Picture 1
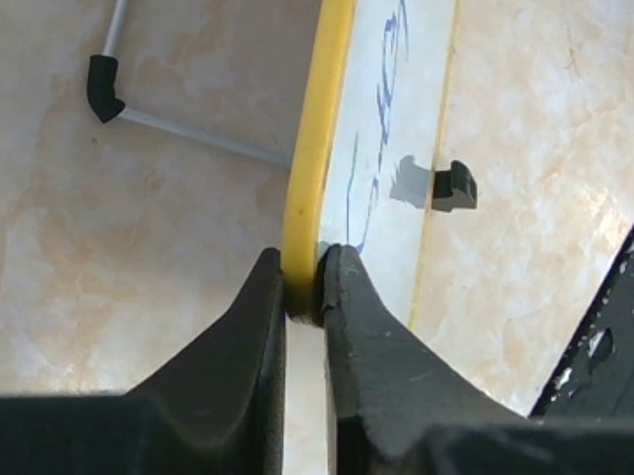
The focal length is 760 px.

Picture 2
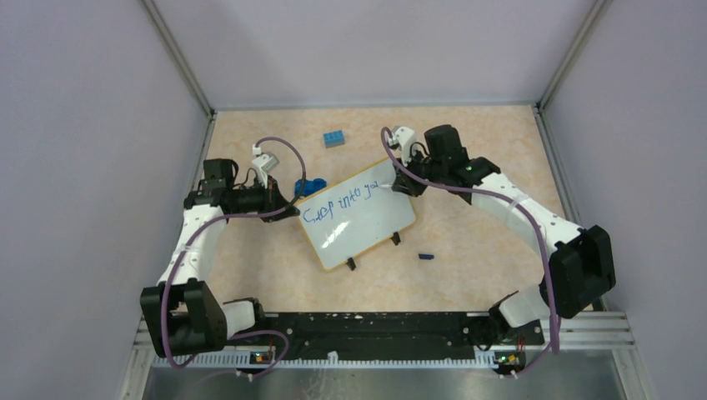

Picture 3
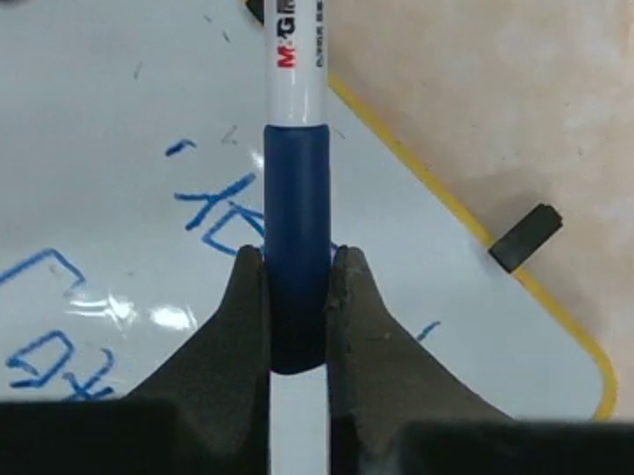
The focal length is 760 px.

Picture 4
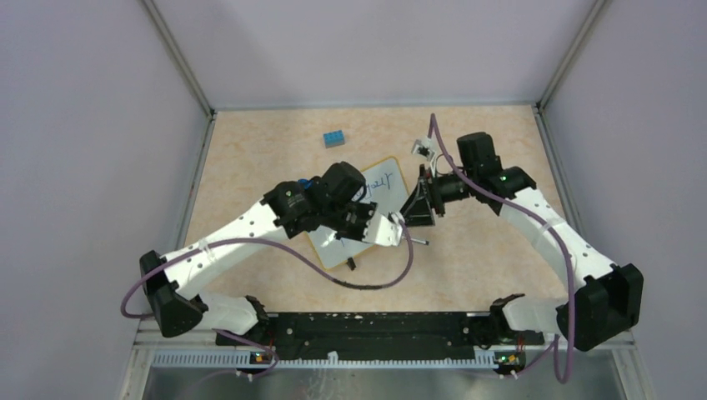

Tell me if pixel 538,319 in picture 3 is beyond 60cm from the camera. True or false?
false
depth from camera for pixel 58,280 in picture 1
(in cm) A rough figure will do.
about 28cm
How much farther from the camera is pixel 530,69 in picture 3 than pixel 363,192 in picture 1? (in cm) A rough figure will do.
15cm
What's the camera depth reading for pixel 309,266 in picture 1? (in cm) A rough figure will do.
about 13cm
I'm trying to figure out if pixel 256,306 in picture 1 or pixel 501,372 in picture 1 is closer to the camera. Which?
pixel 256,306 in picture 1
